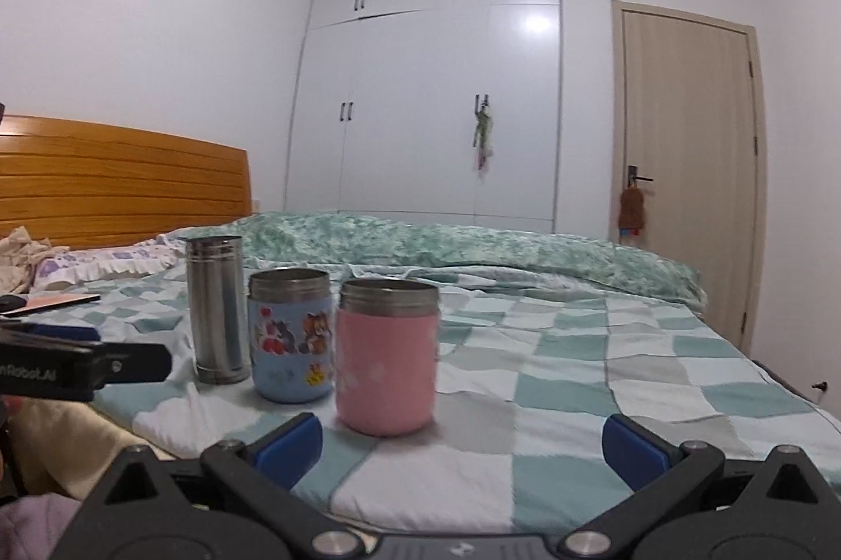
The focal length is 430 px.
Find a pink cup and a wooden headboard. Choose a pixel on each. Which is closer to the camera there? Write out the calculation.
Pink cup: at (387, 319), depth ≈ 29.7 cm
Wooden headboard: at (114, 194), depth ≈ 127.6 cm
Comparison: 29.7 < 127.6
Closer to the camera: pink cup
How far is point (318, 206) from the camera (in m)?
2.589
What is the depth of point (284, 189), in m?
2.628
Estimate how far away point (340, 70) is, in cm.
240.7
